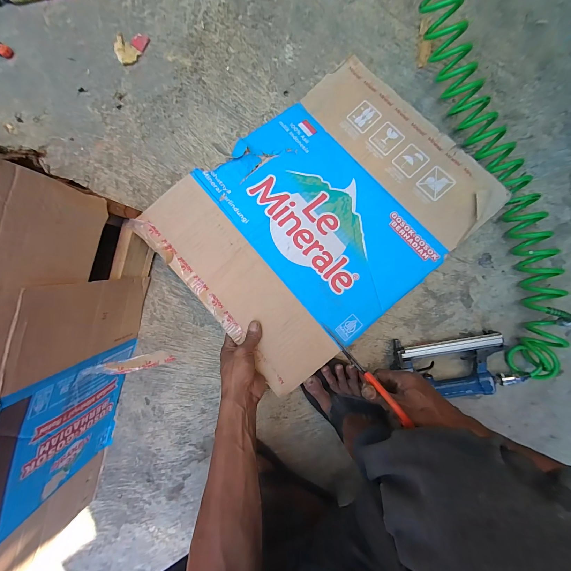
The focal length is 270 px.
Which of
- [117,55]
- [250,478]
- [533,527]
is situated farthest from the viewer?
[117,55]

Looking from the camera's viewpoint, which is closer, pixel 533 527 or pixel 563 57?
pixel 533 527

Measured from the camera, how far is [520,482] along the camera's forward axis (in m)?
0.16

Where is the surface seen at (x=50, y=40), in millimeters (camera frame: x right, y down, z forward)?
(-503, -524, 576)

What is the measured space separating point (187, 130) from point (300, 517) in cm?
76.9

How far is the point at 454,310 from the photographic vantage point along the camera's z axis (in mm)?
522

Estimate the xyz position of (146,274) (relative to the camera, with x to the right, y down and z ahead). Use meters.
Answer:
(-0.285, -0.023, 0.550)

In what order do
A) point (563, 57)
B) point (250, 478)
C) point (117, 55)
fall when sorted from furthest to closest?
point (117, 55) > point (563, 57) > point (250, 478)

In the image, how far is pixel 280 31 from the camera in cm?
52.7

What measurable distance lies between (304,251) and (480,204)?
0.30 meters

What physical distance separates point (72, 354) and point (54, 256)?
0.16m

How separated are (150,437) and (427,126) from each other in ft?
2.72

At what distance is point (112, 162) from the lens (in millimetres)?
572

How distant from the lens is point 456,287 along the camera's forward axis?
518mm

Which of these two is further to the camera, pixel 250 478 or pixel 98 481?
pixel 98 481

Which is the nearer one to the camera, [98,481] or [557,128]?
[557,128]

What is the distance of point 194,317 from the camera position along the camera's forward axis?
570 mm

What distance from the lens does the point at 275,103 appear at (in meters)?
0.53

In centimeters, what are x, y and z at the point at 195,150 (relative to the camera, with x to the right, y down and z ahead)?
(-18.5, -28.0, 55.5)

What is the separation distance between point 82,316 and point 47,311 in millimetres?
67

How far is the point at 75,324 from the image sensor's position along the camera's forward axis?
1.298 ft

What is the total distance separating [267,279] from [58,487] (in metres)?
0.51

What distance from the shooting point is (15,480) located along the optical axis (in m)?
0.37
